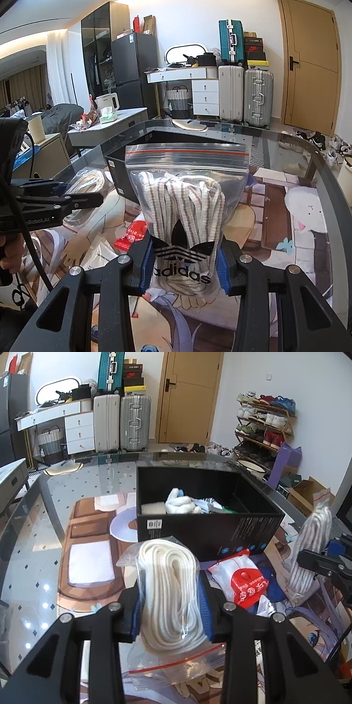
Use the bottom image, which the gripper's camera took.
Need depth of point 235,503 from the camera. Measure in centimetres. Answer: 27.9
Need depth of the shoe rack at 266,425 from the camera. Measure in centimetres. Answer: 122.3
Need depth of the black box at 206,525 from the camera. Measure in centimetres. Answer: 16.0
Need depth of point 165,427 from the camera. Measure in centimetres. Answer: 221.1
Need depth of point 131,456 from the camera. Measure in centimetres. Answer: 50.7
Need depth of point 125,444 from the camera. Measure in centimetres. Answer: 175.0
